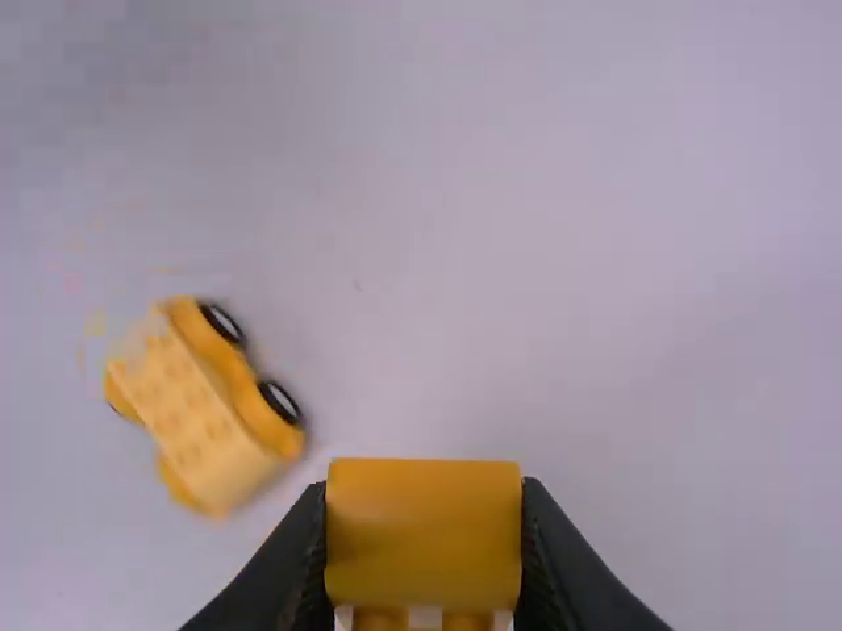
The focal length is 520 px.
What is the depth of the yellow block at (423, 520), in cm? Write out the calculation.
Actual size ≈ 2.2 cm
Edges: (422, 605), (425, 461)
Size in the image = sqrt((425 - 422)^2 + (605 - 461)^2) = 144 px
Distance = focal length * actual size / size in the image = 520 * 2.2 / 144 = 7.9 cm
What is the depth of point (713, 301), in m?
0.233
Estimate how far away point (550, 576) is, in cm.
6.2
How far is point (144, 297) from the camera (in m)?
0.260
